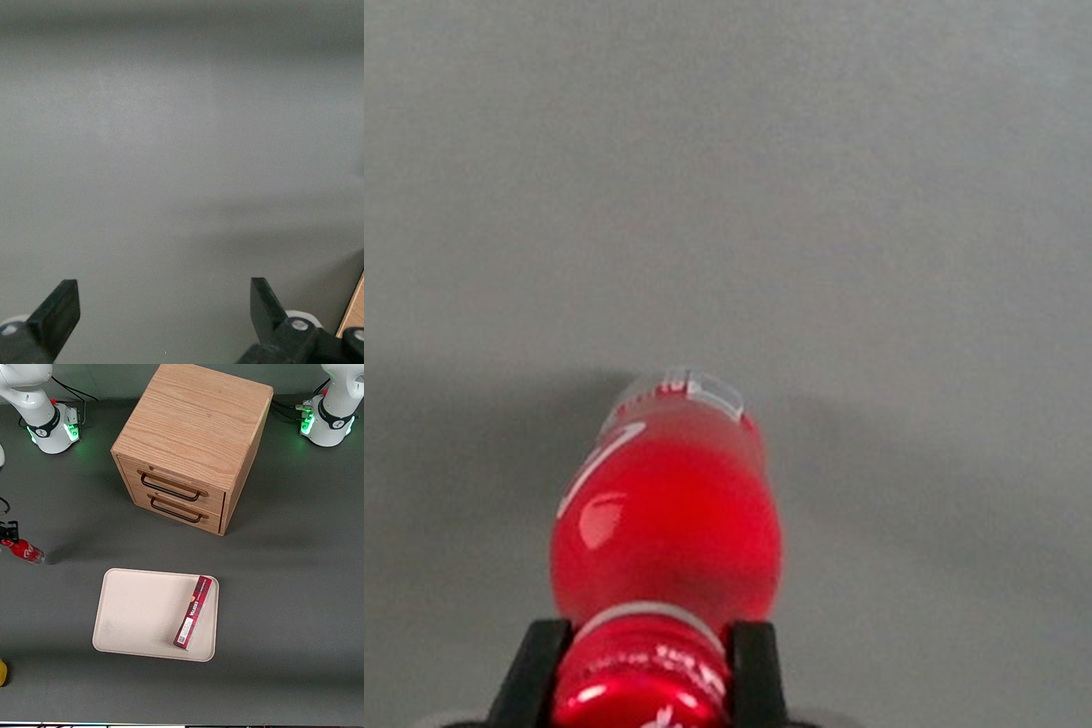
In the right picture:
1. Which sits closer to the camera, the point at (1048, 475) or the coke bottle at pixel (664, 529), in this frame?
coke bottle at pixel (664, 529)
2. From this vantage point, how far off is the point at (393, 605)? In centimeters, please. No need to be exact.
39
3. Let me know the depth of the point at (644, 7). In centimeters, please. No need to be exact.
35
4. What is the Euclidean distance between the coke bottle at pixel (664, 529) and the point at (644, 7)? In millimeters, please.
254
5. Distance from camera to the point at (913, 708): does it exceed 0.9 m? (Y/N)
N
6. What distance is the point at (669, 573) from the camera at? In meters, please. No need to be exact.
0.16
